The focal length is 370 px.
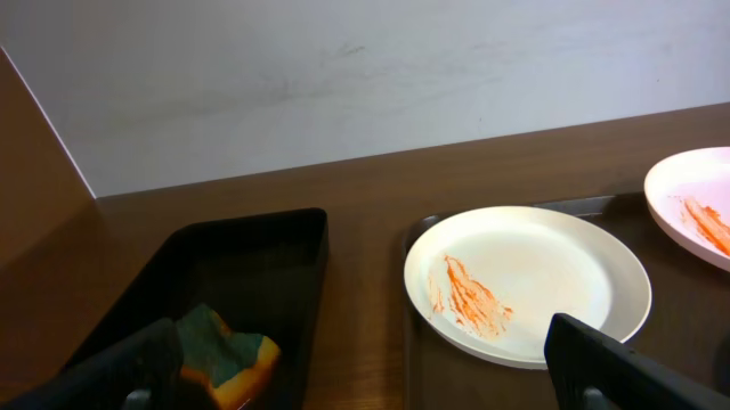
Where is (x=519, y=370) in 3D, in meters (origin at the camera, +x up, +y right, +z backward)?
(-0.115, 0.106, -0.255)

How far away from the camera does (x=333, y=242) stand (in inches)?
16.90

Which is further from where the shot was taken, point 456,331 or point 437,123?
point 437,123

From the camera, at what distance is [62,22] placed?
0.55 metres

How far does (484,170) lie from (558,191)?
0.348 feet

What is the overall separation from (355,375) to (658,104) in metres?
0.62

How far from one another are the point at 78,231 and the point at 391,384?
1.887ft

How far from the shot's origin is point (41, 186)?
0.59m

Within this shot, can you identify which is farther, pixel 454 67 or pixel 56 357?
pixel 454 67

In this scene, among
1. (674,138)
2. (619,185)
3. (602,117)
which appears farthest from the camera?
(602,117)

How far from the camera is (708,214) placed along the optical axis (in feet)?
1.10

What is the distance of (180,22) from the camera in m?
0.54

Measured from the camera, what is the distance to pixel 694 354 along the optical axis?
243mm

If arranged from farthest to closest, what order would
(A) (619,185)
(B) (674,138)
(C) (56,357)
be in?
1. (B) (674,138)
2. (A) (619,185)
3. (C) (56,357)

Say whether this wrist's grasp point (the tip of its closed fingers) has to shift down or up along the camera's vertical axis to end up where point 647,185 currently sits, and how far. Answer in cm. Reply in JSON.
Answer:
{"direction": "up", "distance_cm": 5.3}

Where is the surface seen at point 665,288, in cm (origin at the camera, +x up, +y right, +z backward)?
(-6.6, 23.7, -29.1)

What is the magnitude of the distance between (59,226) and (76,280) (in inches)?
8.80

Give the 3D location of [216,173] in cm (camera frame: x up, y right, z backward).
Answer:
(5.7, -27.0, -66.0)

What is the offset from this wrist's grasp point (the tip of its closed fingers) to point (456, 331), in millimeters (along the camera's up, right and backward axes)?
(-64, 70, -189)

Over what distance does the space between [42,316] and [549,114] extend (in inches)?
28.53

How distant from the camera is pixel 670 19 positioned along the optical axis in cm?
51.1

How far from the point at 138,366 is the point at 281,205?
0.46m

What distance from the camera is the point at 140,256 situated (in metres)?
0.48

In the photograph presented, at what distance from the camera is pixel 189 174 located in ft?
2.18

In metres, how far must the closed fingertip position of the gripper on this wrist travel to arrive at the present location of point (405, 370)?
0.20

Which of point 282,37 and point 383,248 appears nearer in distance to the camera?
point 383,248

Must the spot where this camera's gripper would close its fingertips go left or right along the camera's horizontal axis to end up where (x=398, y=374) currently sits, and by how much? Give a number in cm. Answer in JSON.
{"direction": "right", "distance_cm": 2.4}
